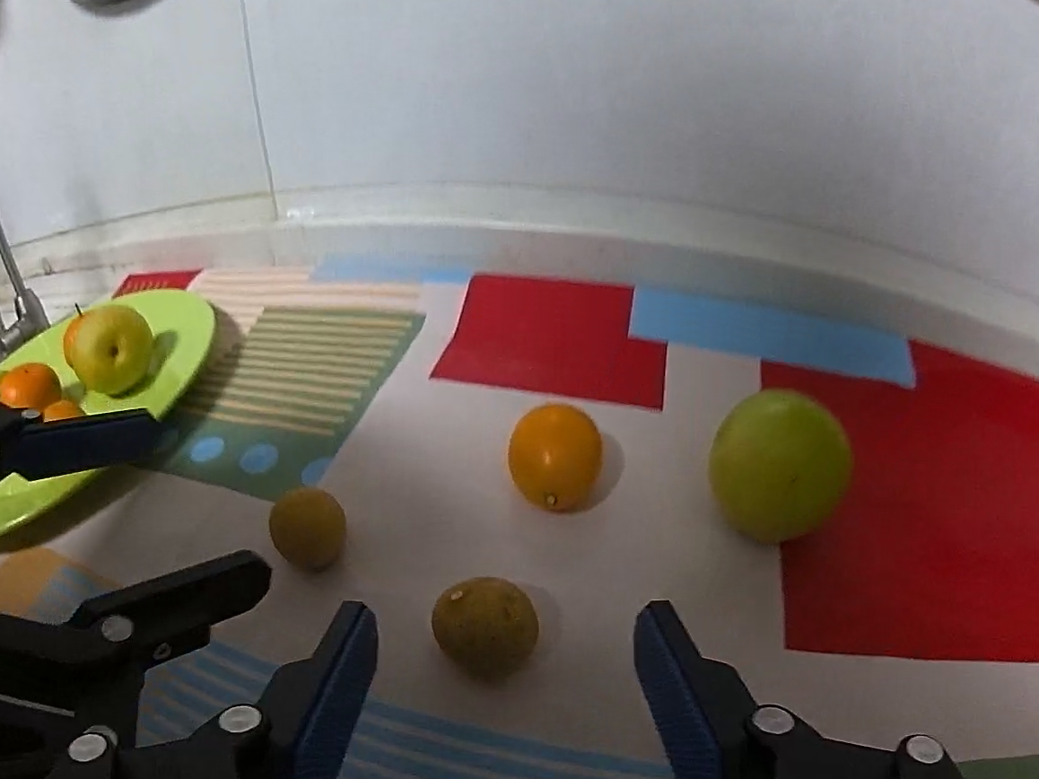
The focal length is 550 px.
### For the orange located at (554, 450), the stationary target, which direction must the apple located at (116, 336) be moved horizontally in the image?
right

### Based on the image, is the orange located at (554, 450) more than 5 centimetres across?
nope

